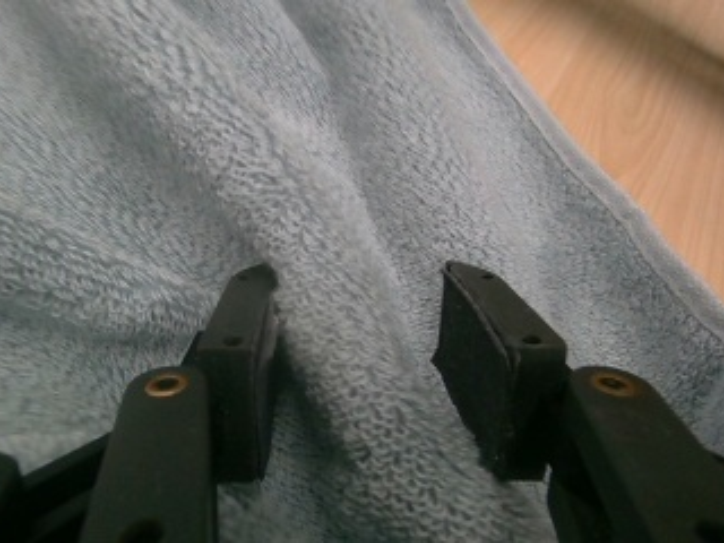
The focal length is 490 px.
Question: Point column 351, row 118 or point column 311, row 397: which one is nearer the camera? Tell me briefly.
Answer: That would be point column 311, row 397.

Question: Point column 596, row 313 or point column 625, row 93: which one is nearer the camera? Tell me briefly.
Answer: That would be point column 596, row 313.

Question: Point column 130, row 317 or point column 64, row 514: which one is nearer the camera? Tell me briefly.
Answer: That would be point column 64, row 514.

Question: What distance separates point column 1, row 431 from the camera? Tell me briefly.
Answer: Around 0.074 m.

